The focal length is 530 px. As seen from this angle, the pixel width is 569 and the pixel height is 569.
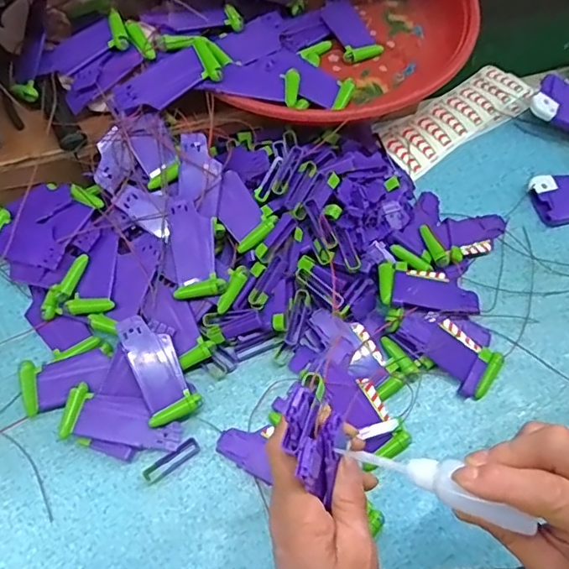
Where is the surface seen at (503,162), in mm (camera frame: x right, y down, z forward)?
(228, -127, 555)

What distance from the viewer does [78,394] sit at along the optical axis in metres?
0.413

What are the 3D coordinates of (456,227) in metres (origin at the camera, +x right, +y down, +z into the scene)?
(0.161, -0.053, 0.501)

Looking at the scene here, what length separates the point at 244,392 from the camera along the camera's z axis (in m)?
0.443

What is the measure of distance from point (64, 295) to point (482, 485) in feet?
1.140

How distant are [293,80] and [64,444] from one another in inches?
14.14

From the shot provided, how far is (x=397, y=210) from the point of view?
1.617 ft

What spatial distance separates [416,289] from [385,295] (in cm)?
3.1

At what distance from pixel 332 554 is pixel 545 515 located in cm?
11.2

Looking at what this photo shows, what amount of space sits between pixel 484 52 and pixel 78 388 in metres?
0.575

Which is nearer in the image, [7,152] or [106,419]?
[106,419]

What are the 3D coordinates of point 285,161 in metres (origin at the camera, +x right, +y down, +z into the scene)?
(0.001, -0.109, 0.473)

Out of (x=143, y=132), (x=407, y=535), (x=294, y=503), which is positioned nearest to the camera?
(x=294, y=503)

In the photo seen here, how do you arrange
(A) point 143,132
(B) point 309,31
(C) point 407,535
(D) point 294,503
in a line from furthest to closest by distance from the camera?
1. (B) point 309,31
2. (A) point 143,132
3. (C) point 407,535
4. (D) point 294,503

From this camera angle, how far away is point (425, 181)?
0.543 metres

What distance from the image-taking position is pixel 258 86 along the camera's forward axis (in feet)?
1.529

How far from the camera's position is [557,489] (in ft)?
0.778

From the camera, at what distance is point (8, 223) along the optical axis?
0.481 meters

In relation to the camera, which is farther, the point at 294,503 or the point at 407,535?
the point at 407,535

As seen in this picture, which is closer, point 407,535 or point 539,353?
point 407,535

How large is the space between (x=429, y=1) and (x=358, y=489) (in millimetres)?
502

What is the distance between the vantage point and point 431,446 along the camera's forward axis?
1.405ft

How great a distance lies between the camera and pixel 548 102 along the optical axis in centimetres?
54.7
